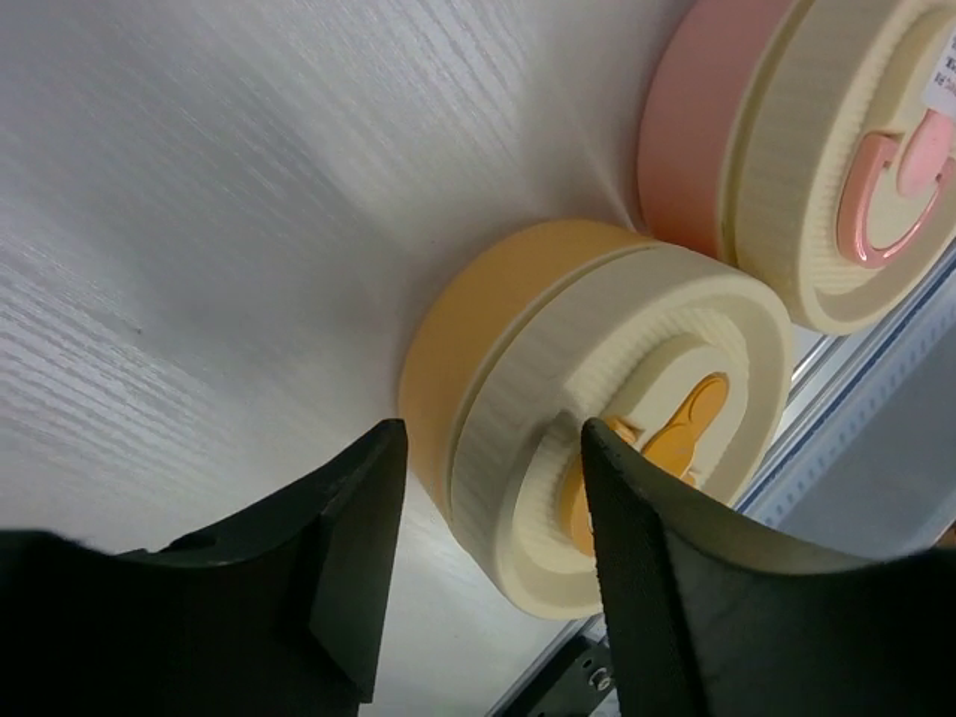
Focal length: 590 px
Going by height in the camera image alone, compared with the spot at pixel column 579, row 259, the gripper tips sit lower.
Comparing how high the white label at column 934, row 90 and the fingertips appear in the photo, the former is higher.
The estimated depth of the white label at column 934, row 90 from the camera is 0.15 meters.
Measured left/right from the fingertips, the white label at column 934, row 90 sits 0.12 meters to the right.
